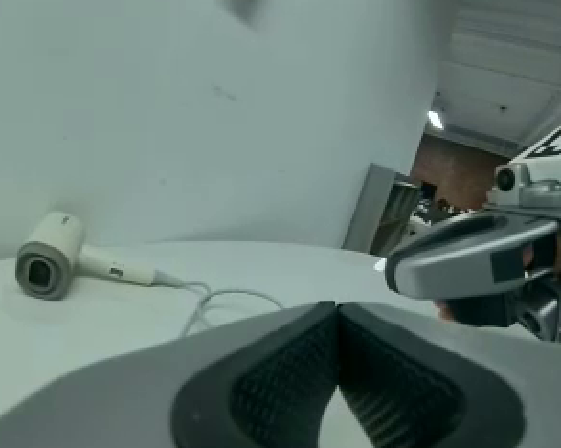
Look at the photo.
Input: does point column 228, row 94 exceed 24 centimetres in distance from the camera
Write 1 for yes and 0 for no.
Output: 1
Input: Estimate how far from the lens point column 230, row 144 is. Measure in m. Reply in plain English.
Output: The z-distance from the camera to point column 230, row 144 is 0.596 metres.
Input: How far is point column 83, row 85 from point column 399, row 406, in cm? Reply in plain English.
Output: The estimated distance from point column 399, row 406 to point column 83, row 85 is 47.1 centimetres.
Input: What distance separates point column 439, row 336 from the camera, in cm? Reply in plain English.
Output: In camera coordinates, point column 439, row 336 has a depth of 7.8 centimetres.
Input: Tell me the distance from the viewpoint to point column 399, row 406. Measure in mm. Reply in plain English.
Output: The distance from the camera to point column 399, row 406 is 79 millimetres.
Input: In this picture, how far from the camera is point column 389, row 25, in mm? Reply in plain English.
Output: Along the camera's viewing axis, point column 389, row 25 is 892 millimetres out.
